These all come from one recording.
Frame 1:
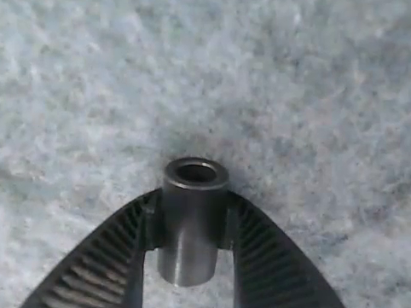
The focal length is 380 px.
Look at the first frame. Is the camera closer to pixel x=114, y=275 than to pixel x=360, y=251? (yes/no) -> Yes
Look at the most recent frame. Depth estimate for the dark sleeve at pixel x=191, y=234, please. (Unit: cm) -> 10.7 cm
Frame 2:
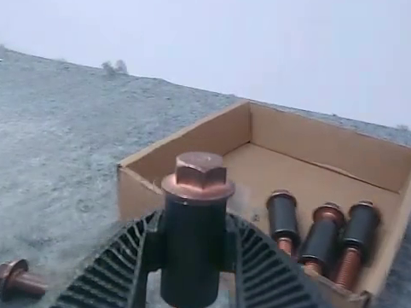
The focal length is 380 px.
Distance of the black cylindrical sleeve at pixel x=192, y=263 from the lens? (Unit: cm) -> 10.9 cm
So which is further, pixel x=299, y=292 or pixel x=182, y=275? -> Pixel x=182, y=275
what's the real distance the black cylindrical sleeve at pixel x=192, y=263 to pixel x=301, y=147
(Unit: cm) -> 23.8 cm
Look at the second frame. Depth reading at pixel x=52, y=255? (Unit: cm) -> 22.3 cm
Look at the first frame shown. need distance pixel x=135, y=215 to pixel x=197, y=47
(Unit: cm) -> 4.9 cm
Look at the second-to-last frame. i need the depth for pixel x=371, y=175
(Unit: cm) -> 11.4 cm
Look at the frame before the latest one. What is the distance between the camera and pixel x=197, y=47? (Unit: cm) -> 10.1 cm
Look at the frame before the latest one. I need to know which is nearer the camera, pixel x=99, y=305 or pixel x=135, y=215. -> Pixel x=99, y=305
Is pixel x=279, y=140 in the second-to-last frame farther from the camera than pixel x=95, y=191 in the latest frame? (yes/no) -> No
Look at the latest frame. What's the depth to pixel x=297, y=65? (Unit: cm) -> 43.9 cm
